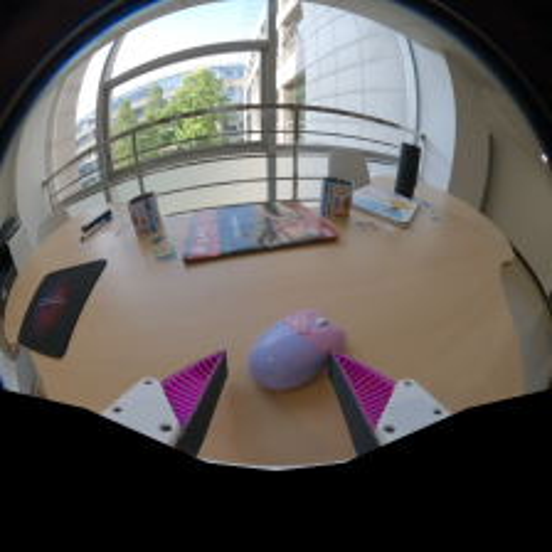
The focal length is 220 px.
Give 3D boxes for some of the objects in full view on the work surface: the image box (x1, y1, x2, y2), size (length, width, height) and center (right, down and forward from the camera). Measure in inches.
1. purple computer mouse: [249, 310, 345, 389]; [3.4, 2.2, 1.6]; [0.7, 2.9, 7.5] in

